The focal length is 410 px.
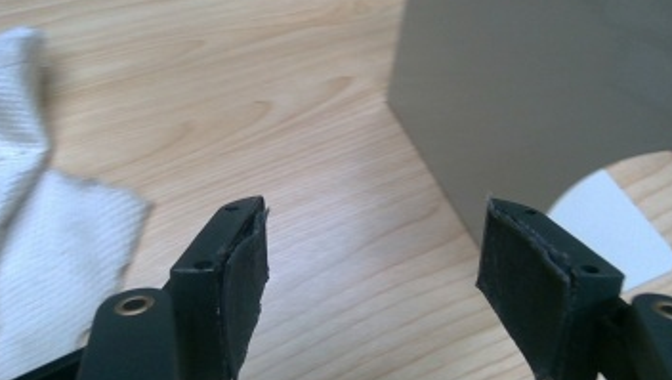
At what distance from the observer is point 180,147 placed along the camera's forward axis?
0.672 ft

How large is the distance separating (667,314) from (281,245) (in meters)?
0.14

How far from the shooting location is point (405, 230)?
0.19m

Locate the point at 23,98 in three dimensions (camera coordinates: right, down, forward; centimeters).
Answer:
(-14.6, -4.3, 19.2)

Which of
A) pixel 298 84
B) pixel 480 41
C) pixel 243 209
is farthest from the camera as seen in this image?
pixel 298 84

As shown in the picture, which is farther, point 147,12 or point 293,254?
point 147,12

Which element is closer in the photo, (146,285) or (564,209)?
(146,285)

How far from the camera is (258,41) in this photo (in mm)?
253

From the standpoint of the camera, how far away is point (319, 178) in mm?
201

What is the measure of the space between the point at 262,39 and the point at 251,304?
0.21m

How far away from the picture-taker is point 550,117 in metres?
0.13

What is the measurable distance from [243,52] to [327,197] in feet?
0.37

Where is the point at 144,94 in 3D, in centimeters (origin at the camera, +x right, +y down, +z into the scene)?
(-10.3, -5.1, 22.3)

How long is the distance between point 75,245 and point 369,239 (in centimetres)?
12.6

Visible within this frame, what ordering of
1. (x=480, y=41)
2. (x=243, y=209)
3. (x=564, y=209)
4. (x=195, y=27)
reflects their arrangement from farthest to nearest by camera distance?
(x=195, y=27)
(x=564, y=209)
(x=480, y=41)
(x=243, y=209)

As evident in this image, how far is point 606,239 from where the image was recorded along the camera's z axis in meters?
0.19

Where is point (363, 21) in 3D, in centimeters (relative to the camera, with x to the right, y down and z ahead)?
(1.8, -10.8, 27.0)

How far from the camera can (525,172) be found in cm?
14.4

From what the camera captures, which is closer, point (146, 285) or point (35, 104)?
point (146, 285)

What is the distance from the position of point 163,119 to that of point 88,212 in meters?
0.06

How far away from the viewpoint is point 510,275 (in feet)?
0.29

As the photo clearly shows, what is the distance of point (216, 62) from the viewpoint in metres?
0.24

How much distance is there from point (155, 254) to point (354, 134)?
112 mm
